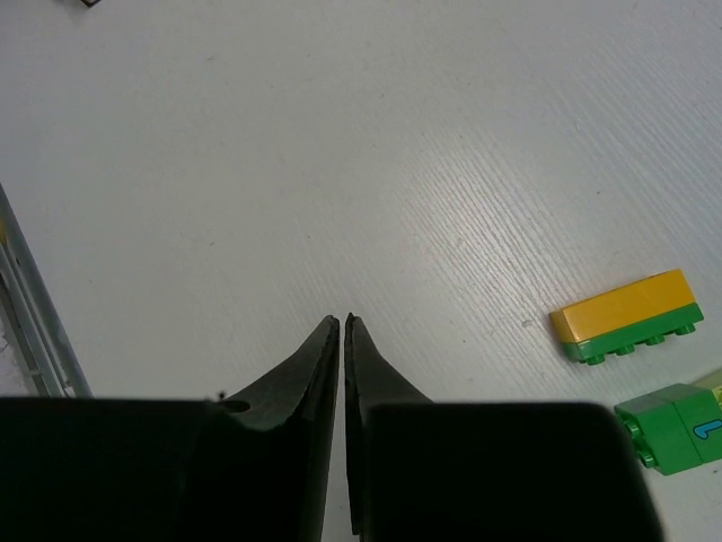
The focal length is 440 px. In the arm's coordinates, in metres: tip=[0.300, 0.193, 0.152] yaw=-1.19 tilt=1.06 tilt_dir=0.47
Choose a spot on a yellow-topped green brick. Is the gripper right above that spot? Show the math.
Yellow-topped green brick: at (626, 317)
Where the gripper would land: (388, 339)
Error right in the image ≈ 0.130 m
Error up in the image ≈ 0.009 m
Image right, in the arm's axes = (cos(yaw), sin(yaw)) = (cos(-1.19), sin(-1.19)) = (0.372, -0.928)
Image up, in the arm's axes = (-sin(yaw), cos(yaw)) = (0.928, 0.372)
Move = error right × image right + error up × image up = 0.130 × (0.372, -0.928) + 0.009 × (0.928, 0.372) = (0.057, -0.117) m
Target = tip + move = (0.300, 0.193) + (0.057, -0.117) = (0.357, 0.076) m
Distance to move = √(0.057² + (-0.117)²) = 0.130 m
Lined up (within 0.02 m)? 0.130 ≥ 0.02, so no
